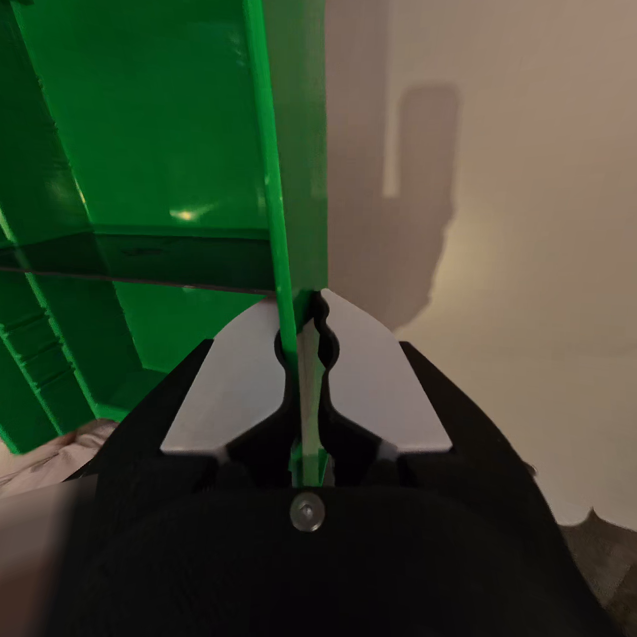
distance from camera to the surface at [582, 417]? Use centimetres. Number only. 32.0
So how far away from us is the surface at [247, 275] in this picture? Use centimetres. Number only. 12.5
what depth is the surface at [135, 362] at
Use centimetres. Number only. 24.3
i need the depth for the surface at [170, 412]
Use centimetres. Number only. 7.2
Find the distance between the surface at [109, 142] and the camera. Use centimetres. Number only. 16.5
